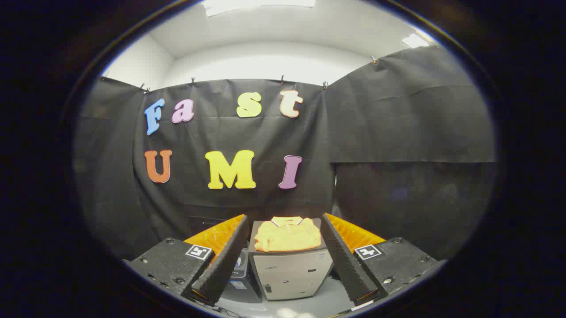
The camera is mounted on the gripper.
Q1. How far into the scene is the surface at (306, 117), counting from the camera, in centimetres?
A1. 106 cm

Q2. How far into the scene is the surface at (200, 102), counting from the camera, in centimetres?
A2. 88 cm

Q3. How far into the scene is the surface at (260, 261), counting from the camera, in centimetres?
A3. 41 cm

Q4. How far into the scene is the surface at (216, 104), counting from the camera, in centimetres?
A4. 91 cm

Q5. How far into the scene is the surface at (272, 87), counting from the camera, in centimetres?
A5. 101 cm

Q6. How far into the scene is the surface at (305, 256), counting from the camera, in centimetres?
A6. 44 cm

